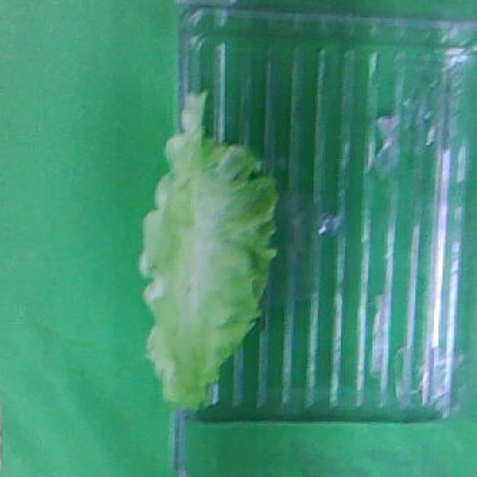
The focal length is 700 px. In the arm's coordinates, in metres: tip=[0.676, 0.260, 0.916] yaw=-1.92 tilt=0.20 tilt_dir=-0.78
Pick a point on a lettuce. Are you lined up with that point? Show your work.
Lettuce: pixel (206, 252)
Spot straight below the gripper: (210, 210)
Error right in the image ≈ -0.002 m
Error up in the image ≈ -0.018 m
Image right, in the arm's axes = (cos(yaw), sin(yaw)) = (cos(-1.92), sin(-1.92)) = (-0.342, -0.940)
Image up, in the arm's axes = (-sin(yaw), cos(yaw)) = (0.940, -0.342)
Move = error right × image right + error up × image up = -0.002 × (-0.342, -0.940) + (-0.018) × (0.940, -0.342) = (-0.016, 0.008) m
Goal = tip + move = (0.676, 0.260) + (-0.016, 0.008) = (0.660, 0.268) m
Distance to move = √((-0.016)² + 0.008²) = 0.018 m
Lined up (within 0.02 m)? 0.018 < 0.02, so yes
